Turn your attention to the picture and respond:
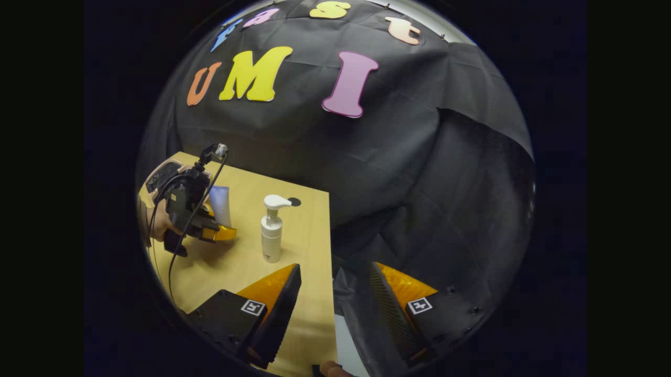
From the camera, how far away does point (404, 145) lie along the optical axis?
2.463 feet

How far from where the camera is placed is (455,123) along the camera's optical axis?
58.9cm

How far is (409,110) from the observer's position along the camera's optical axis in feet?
2.132

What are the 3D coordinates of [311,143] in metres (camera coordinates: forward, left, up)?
(0.733, 0.095, 0.313)

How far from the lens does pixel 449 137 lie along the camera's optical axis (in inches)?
24.96

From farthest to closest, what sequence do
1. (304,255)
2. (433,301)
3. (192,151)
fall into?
(192,151)
(304,255)
(433,301)

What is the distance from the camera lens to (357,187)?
881 millimetres

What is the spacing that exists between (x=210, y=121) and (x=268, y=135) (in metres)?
0.328

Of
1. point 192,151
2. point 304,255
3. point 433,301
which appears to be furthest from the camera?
point 192,151

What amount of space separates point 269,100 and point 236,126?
0.210 metres

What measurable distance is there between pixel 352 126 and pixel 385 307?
76.5 cm

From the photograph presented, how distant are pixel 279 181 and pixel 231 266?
20.40 inches

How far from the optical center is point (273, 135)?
69.5cm

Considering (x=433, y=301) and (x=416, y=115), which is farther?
(x=416, y=115)

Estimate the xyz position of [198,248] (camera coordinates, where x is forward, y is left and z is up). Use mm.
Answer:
(350, 367, -138)

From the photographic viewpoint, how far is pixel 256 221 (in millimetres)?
529

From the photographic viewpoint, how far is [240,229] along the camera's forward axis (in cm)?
47.7

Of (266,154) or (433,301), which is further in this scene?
(266,154)

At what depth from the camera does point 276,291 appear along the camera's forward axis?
0.309 ft

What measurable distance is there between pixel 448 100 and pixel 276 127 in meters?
0.863

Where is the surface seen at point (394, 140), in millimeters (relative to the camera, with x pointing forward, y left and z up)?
(738, -300, 352)

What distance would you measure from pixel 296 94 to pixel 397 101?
0.453 m

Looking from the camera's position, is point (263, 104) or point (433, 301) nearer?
point (433, 301)
